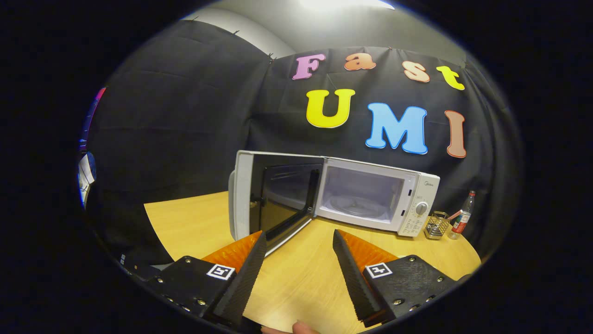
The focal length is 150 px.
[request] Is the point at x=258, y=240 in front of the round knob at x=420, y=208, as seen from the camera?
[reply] yes
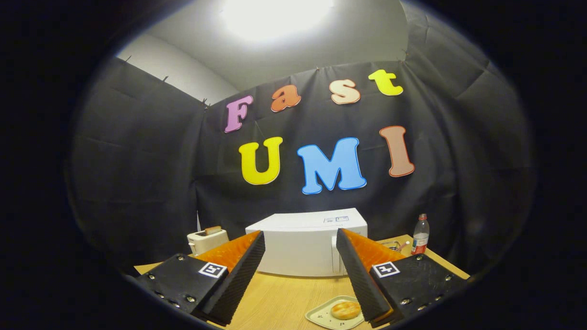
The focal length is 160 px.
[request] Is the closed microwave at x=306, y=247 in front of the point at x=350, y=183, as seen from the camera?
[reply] yes
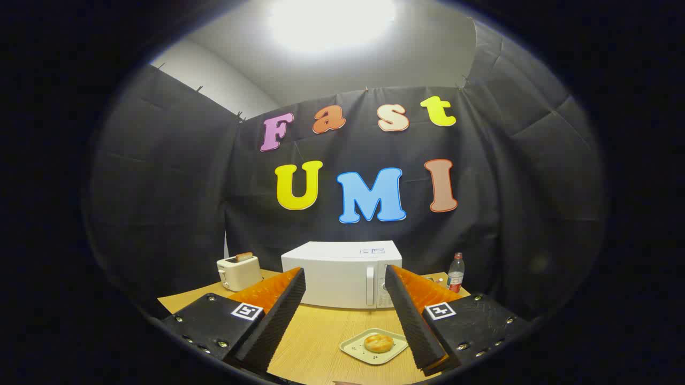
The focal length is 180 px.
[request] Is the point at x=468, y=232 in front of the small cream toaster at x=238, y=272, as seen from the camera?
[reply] no
